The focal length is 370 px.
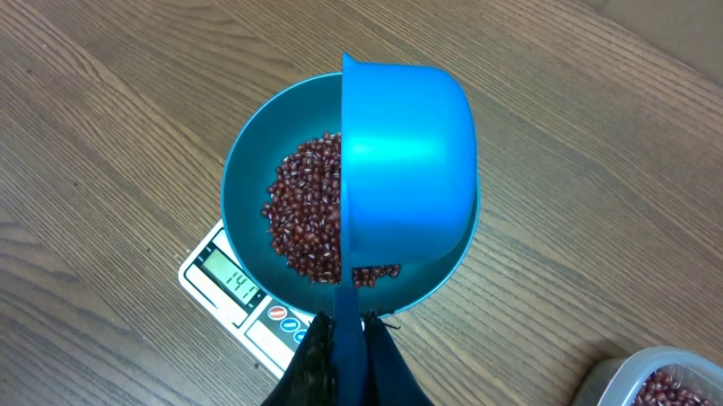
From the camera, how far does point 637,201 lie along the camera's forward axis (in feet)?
1.115

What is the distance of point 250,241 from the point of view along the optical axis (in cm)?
25.2

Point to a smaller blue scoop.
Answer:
[407,148]

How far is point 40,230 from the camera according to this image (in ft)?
1.101

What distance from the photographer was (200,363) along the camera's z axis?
1.011 ft

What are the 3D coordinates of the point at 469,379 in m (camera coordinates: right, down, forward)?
(0.093, 0.149, 0.304)

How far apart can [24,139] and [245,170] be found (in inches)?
10.59

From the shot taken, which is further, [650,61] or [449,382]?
[650,61]

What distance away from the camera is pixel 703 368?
237mm

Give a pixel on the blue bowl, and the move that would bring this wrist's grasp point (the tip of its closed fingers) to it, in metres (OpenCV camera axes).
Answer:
(243,186), offset (-0.081, -0.045, 0.165)

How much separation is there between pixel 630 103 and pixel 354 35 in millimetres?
288

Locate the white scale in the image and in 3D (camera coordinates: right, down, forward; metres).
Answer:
[217, 274], at (-0.119, 0.062, 0.310)

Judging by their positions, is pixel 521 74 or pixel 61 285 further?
pixel 521 74

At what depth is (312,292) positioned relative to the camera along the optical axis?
0.256 m

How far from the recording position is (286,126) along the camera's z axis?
11.06 inches

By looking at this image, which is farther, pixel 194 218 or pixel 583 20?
pixel 583 20

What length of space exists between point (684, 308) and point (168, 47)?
1.802 ft

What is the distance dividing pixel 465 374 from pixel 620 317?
0.145 metres

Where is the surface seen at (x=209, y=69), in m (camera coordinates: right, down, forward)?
(-0.153, -0.136, 0.374)

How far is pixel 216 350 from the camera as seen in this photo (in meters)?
0.311
